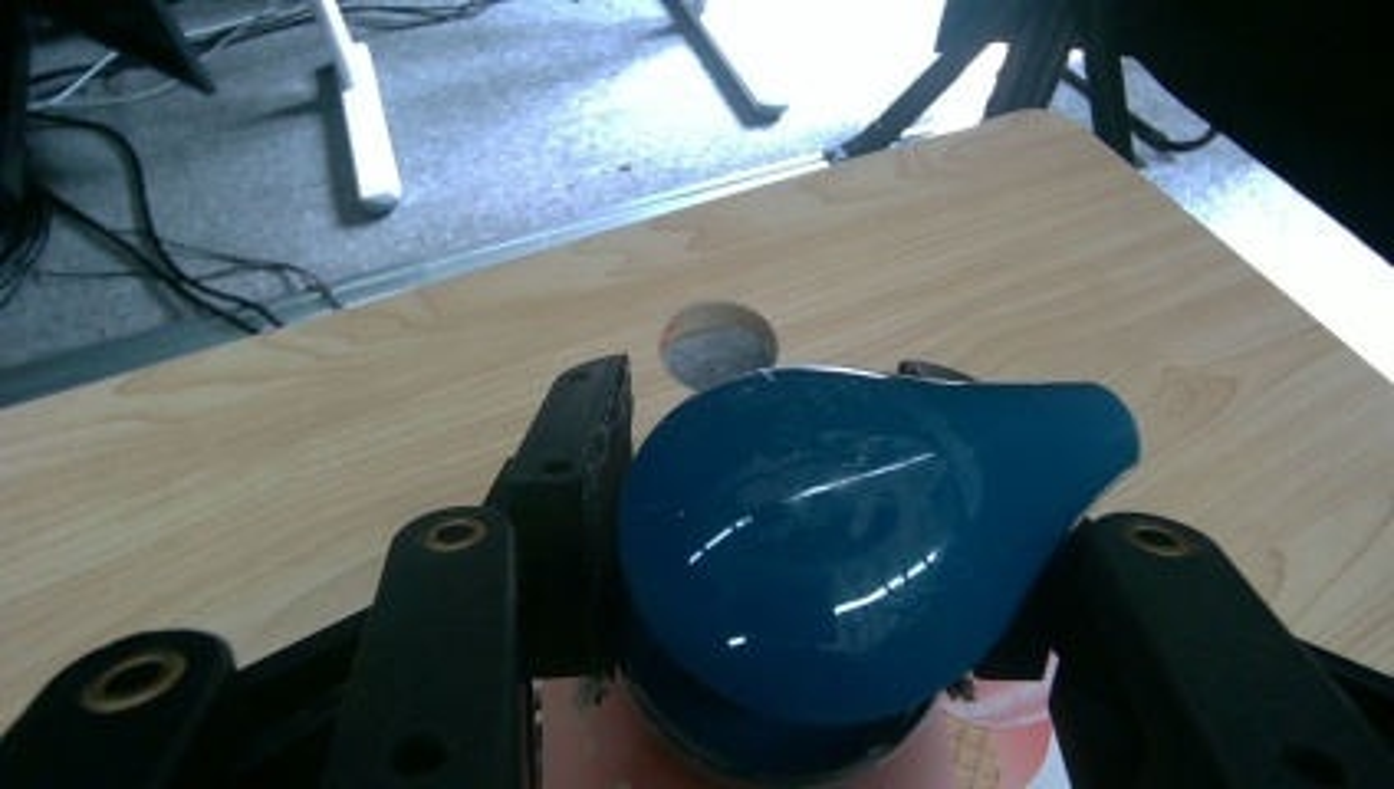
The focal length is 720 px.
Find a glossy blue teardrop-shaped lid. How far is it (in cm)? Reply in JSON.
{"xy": [853, 504], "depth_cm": 7.4}
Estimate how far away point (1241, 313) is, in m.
0.314
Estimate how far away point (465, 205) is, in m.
1.246
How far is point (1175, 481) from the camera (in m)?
0.268
